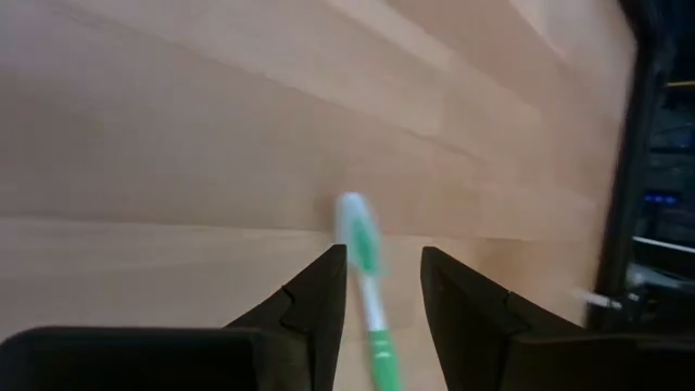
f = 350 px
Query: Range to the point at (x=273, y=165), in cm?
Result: 11.4 centimetres
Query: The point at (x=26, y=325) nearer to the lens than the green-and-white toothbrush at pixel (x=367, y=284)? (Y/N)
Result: Y
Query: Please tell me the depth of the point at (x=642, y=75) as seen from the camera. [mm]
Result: 415 millimetres
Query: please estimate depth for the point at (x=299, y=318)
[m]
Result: 0.062 metres
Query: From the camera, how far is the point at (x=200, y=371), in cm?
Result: 3.6 centimetres
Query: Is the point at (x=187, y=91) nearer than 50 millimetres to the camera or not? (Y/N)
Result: N
